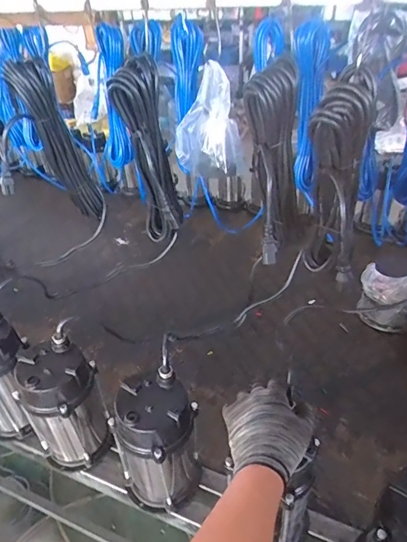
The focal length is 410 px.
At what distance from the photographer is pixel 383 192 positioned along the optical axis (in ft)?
3.904

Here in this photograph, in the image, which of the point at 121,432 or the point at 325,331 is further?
the point at 325,331

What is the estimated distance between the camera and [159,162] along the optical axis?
73.5 centimetres

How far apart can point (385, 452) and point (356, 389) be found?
0.486ft

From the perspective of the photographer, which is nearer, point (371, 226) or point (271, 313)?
point (271, 313)

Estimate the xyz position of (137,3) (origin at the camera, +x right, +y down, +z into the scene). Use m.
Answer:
(-0.101, -0.411, 0.625)

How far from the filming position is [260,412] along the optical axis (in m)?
0.535

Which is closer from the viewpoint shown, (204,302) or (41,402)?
(41,402)

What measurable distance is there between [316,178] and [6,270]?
1.055m

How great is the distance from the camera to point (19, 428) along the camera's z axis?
831 millimetres

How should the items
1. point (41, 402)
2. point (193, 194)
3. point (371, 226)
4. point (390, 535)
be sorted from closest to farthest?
1. point (390, 535)
2. point (41, 402)
3. point (371, 226)
4. point (193, 194)

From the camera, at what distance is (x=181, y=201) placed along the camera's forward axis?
1.608 m

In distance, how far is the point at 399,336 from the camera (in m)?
0.983

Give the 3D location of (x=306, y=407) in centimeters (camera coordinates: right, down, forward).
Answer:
(14.8, 19.6, 58.4)

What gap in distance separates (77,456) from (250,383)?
0.404m

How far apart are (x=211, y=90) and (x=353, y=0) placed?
1.081 ft

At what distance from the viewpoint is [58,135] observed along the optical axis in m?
0.800

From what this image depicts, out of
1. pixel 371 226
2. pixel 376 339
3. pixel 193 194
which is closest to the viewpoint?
pixel 376 339

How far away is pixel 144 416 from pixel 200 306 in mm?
592

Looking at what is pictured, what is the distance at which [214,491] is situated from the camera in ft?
2.497

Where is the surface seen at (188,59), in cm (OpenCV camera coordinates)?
(-3.5, -49.4, 95.0)

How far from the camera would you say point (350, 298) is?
3.656 feet

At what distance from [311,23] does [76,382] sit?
2.662 feet
